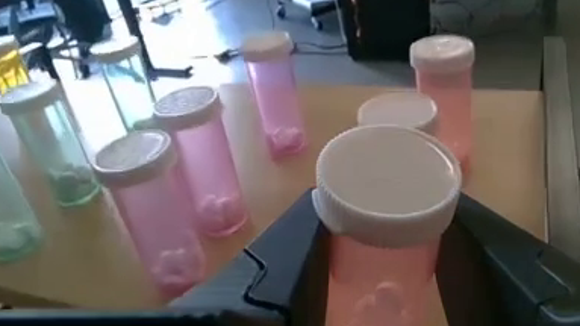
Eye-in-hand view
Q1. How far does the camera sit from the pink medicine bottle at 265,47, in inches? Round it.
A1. 9

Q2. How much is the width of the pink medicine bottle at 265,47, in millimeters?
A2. 22

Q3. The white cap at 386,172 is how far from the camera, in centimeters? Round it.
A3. 9

